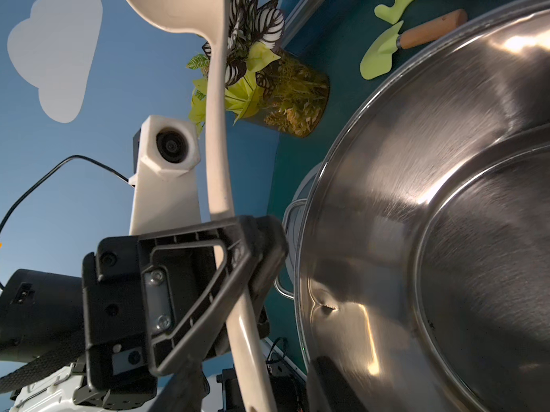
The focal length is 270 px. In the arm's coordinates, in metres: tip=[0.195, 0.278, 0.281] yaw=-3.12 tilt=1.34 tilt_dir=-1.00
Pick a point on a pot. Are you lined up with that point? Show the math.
Pot: pixel (529, 262)
Where the gripper would land if lowered vertically: (264, 379)
Error right in the image ≈ -0.001 m
Error up in the image ≈ 0.089 m
Image right, in the arm's axes = (cos(yaw), sin(yaw)) = (cos(-3.12), sin(-3.12)) = (-1.000, -0.022)
Image up, in the arm's axes = (-sin(yaw), cos(yaw)) = (0.022, -1.000)
Move = error right · image right + error up · image up = -0.001 · (-1.000, -0.022) + 0.089 · (0.022, -1.000) = (0.003, -0.089) m
New position = tip + move = (0.195, 0.278) + (0.003, -0.089) = (0.198, 0.189) m
Distance to move = √(0.003² + (-0.089)²) = 0.089 m
Lined up (within 0.02 m)? 0.089 ≥ 0.02, so no
